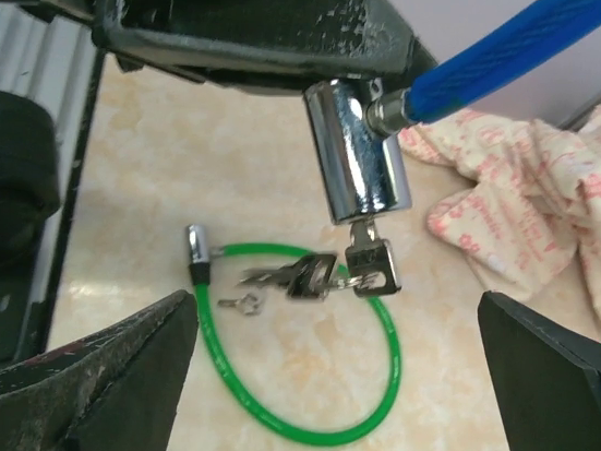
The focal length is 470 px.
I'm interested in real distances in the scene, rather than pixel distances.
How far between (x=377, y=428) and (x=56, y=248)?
0.336m

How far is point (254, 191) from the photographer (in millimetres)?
532

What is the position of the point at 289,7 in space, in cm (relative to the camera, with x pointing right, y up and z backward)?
(-0.3, 5.7, -12.6)

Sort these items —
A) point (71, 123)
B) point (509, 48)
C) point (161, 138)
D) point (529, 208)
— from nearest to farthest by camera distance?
point (509, 48) → point (71, 123) → point (161, 138) → point (529, 208)

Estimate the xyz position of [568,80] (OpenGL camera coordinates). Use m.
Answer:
(0.416, 0.226, -0.690)

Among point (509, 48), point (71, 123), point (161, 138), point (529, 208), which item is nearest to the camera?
point (509, 48)

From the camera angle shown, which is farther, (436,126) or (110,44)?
(436,126)

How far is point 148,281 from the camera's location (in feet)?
1.456

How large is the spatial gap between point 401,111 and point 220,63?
54mm

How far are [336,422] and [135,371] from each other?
37.0 cm

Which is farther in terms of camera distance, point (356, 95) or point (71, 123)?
point (71, 123)

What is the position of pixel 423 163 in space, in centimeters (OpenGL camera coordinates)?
(17.6, 8.8, -65.7)

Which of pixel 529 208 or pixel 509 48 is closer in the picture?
pixel 509 48

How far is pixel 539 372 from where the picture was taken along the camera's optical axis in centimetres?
9.9

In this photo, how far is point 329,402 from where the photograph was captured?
1.463 feet

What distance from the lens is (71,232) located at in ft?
1.452

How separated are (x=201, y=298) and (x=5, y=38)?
33.1cm

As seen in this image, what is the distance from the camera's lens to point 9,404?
0.229 ft

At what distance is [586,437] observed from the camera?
0.257 feet

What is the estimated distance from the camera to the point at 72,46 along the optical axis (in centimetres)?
53.6

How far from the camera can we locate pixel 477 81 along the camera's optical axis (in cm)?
10.1

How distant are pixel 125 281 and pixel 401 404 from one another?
29.2 cm

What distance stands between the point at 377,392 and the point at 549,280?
0.316 m
